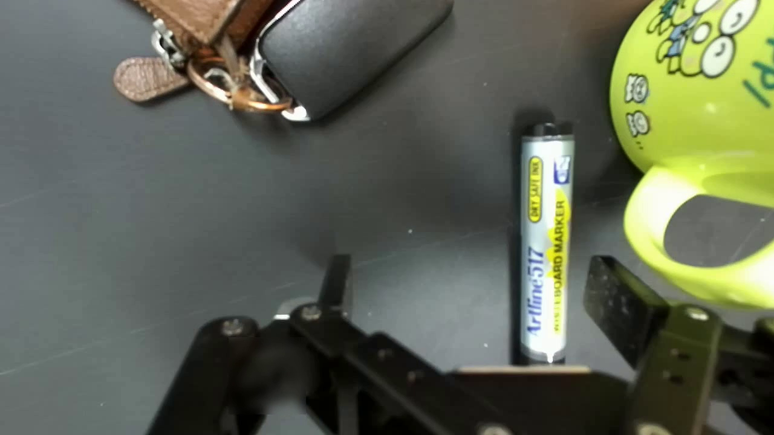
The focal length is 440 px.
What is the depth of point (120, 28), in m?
0.153
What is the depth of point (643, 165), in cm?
17.2
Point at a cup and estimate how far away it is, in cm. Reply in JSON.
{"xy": [702, 132], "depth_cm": 13.3}
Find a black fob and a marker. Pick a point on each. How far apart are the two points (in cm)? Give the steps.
Black fob: at (354, 52), depth ~ 15.1 cm
Marker: at (547, 242), depth ~ 16.6 cm
Gap across the image ~ 9.7 cm
Depth gap = 16.6 - 15.1 = 1.5 cm
Distance = sqrt(gap across the image**2 + depth gap**2) = sqrt(9.7**2 + 1.5**2) = 9.8 cm
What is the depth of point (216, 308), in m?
0.176
